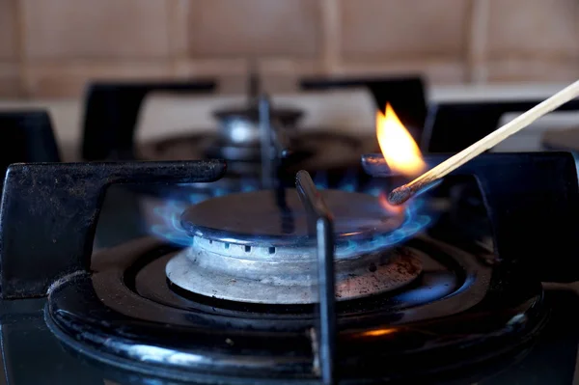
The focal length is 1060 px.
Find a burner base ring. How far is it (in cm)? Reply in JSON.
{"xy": [289, 286], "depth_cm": 31.0}
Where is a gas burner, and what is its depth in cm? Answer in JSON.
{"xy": [286, 247], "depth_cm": 30.9}
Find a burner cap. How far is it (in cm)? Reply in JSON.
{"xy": [288, 218], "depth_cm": 33.6}
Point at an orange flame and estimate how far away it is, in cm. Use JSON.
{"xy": [398, 145], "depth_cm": 34.1}
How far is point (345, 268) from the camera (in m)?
0.316
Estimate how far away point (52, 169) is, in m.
0.326
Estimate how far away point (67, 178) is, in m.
0.327
